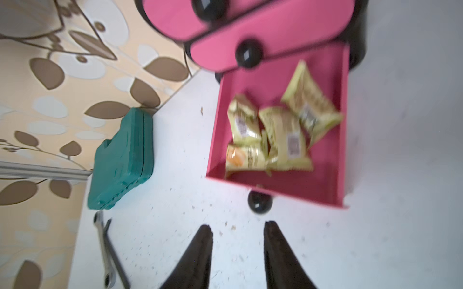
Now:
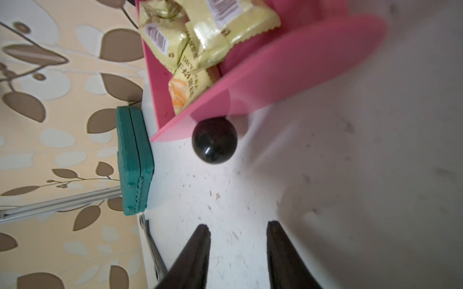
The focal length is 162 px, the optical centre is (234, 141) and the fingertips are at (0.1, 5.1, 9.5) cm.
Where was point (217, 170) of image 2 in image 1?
[239, 210]
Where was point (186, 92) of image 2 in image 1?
[243, 161]
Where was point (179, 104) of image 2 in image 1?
[232, 162]
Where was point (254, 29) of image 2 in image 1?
[302, 168]
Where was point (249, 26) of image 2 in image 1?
[300, 164]
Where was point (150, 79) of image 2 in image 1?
[213, 134]
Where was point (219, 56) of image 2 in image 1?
[281, 169]
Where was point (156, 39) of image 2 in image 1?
[240, 127]
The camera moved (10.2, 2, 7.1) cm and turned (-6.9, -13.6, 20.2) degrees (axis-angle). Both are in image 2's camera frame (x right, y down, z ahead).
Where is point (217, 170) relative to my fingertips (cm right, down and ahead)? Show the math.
Match in image 1: (239, 210)
Lens distortion: small
Without the rotation = (239, 210) rotated by (6.9, 13.6, -20.2) degrees = (298, 178)
Shift in x = 298 - 217 = 81 px
Pixels from centre = 298 - 234 = 64 px
Depth = (focal length × move right - pixels from centre × move ahead) / shift = (162 × 10.2 - 64 × 7.1) / 81 = (1652.4 - 454.4) / 81 = 1198 / 81 = 14.8 cm
Right of the camera ≈ -1.5 cm
Down from the camera ≈ 2.4 cm
From the fingertips = (right, down, depth) - fingertips = (-1.5, 2.4, 14.8) - (0.1, 5.1, 9.5) = (-1.6, -2.7, 5.3) cm
Would closing now pinch that exact spot? no
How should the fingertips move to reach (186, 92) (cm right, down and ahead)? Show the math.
Match in image 1: (243, 161)
Lens distortion: small
Without the rotation = (243, 161) rotated by (6.9, 13.6, -20.2) degrees = (285, 131)
Shift in x = 285 - 186 = 99 px
Pixels from centre = 285 - 234 = 51 px
Depth = (focal length × move right - pixels from centre × move ahead) / shift = (162 × 10.2 - 51 × 7.1) / 99 = (1652.4 - 362.1) / 99 = 1290.3 / 99 = 13.0 cm
Right of the camera ≈ -3.9 cm
Down from the camera ≈ -3.7 cm
From the fingertips = (right, down, depth) - fingertips = (-3.9, -3.7, 13.0) - (0.1, 5.1, 9.5) = (-4.0, -8.8, 3.5) cm
Would closing now pinch that exact spot? no
